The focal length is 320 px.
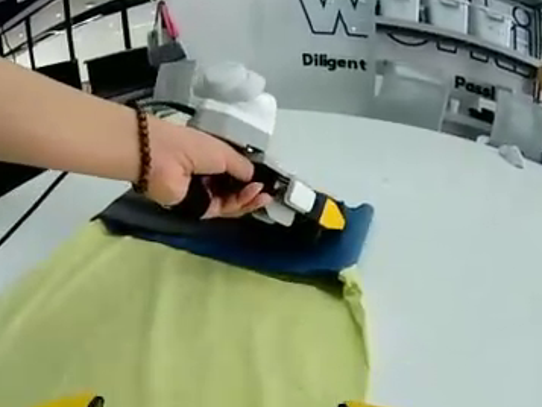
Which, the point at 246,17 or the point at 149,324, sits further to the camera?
the point at 246,17

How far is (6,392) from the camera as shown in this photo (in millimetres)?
145

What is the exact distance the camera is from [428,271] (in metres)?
0.300

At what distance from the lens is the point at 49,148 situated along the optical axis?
6.31 inches

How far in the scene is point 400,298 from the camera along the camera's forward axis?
264 mm

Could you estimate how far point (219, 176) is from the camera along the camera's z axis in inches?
10.70

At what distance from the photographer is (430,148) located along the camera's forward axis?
75.1 centimetres

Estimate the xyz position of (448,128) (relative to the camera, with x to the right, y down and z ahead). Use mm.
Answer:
(1157, -521, 1815)

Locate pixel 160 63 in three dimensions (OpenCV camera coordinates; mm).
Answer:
(-851, -1201, 2372)

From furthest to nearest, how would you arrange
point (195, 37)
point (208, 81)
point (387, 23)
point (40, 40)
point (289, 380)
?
point (40, 40), point (195, 37), point (387, 23), point (208, 81), point (289, 380)

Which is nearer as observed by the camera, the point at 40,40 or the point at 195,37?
the point at 195,37

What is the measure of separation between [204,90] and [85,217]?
0.271 m

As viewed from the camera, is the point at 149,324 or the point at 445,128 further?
the point at 445,128

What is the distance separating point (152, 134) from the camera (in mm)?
211

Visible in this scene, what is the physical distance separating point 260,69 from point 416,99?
1.387m

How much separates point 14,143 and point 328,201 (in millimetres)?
264

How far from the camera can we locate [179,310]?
0.799ft

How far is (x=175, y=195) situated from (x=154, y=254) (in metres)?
0.118

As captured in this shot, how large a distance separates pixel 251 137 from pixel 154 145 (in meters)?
0.081

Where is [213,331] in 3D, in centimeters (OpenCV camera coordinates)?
(-4.2, 9.7, 22.5)

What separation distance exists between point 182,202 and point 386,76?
1.941 metres

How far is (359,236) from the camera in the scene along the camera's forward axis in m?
0.325

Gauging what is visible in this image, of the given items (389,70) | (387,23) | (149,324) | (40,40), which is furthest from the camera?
(40,40)
